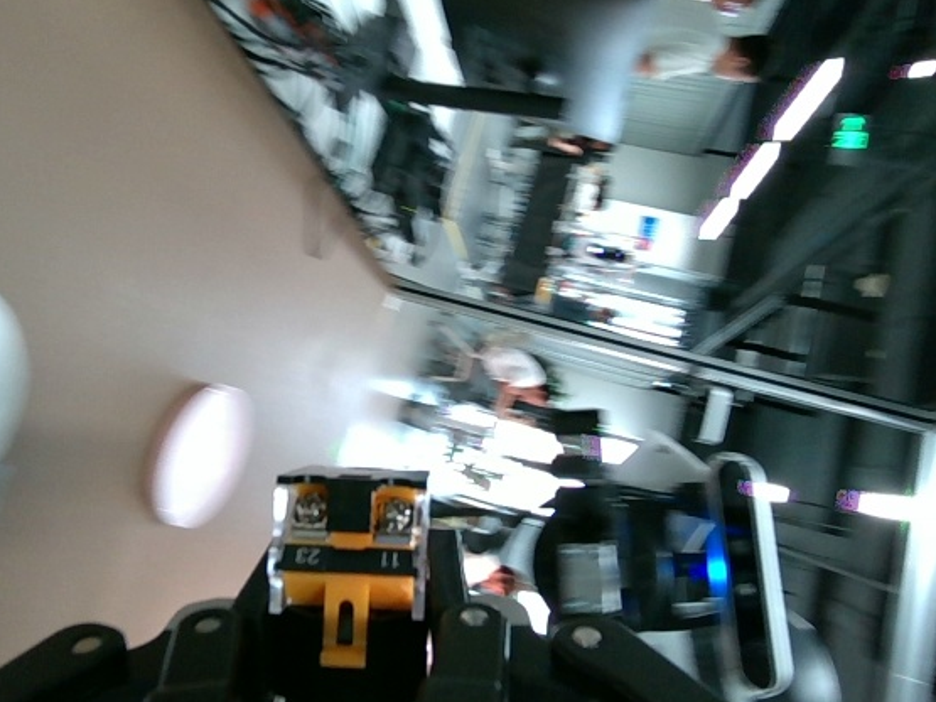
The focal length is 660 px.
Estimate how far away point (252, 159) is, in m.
0.808
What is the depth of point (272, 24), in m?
0.759
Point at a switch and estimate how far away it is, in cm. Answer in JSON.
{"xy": [349, 566], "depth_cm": 11.8}
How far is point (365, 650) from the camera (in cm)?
11.6
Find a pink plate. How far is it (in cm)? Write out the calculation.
Location: (198, 454)
Endpoints: (177, 528), (218, 385)
Apparent span = sqrt((218 - 177)**2 + (528 - 385)**2) = 149 px
True span ~ 19.3 cm
Depth = focal length * true span / apparent span = 660 * 19.3 / 149 = 85.5 cm
